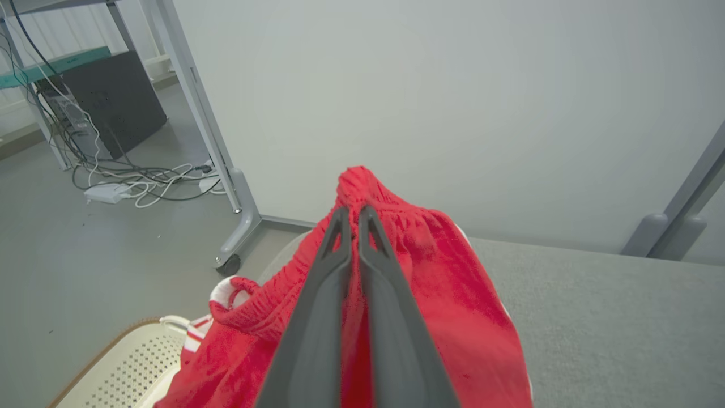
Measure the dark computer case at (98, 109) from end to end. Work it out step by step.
True span: about 48.0 cm
Opposite edges: (63, 126), (151, 85)
Span in the image = sqrt((151 - 63)^2 + (126 - 85)^2) = 97 px
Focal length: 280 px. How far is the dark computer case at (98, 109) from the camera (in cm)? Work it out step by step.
Distance = focal length * true span / span in the image = 280 * 48.0 / 97 = 138.6 cm
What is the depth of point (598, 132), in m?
0.453
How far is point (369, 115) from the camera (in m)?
0.560
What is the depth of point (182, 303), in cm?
72.9
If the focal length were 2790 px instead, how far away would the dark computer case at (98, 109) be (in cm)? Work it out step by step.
Distance = focal length * true span / span in the image = 2790 * 48.0 / 97 = 1380.6 cm
